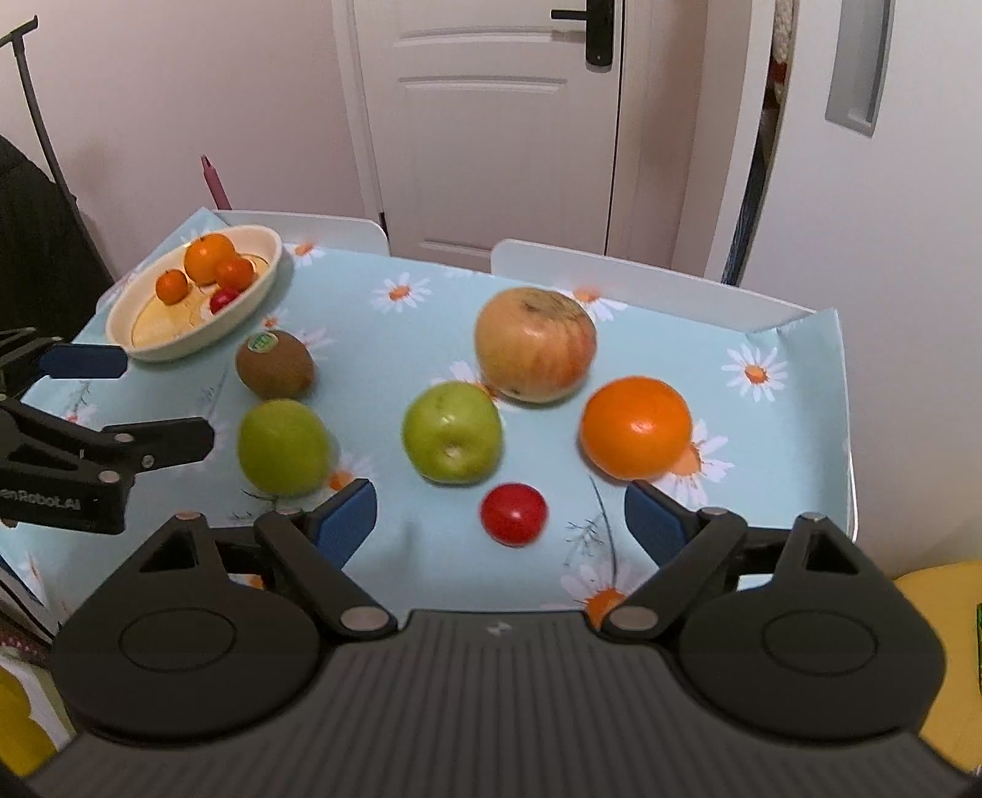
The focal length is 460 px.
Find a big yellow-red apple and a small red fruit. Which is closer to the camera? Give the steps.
Big yellow-red apple: at (536, 345), depth: about 24.5 cm
Small red fruit: at (513, 513), depth: about 21.0 cm
Comparison: 21.0 < 24.5
Closer to the camera: small red fruit
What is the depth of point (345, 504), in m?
0.111
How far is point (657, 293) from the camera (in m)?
0.333
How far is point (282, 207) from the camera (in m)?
1.120
